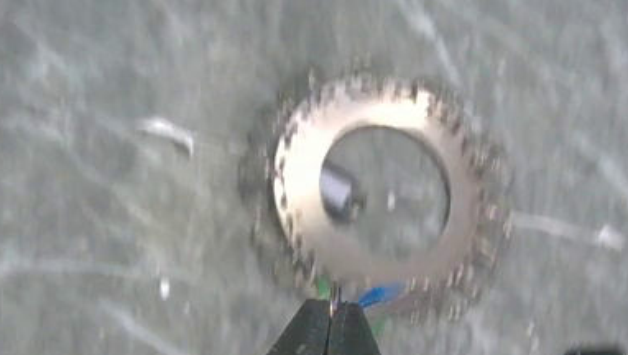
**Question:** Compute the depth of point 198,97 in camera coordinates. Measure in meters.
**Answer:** Point 198,97 sits about 0.408m away.

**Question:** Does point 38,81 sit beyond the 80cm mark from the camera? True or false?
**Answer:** False

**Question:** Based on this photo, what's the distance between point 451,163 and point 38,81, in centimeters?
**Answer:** Around 24.2cm, point to point.

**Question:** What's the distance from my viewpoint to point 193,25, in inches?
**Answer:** About 16.4in.

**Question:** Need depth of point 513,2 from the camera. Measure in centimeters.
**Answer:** Approximately 49.7cm.

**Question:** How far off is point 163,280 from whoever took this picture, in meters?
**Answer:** Its depth is about 0.377m.

